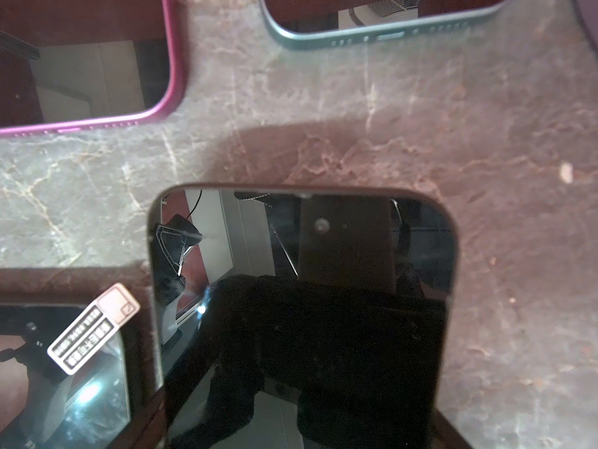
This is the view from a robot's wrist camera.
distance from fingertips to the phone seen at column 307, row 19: 107 mm
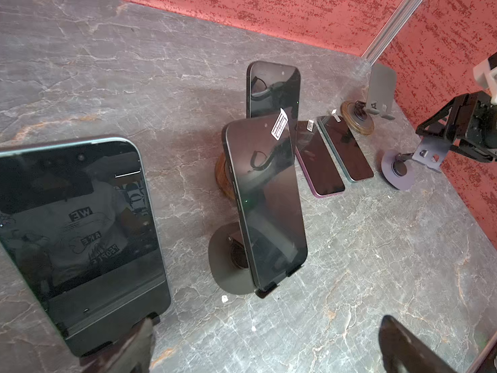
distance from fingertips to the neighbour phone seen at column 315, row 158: 341 mm
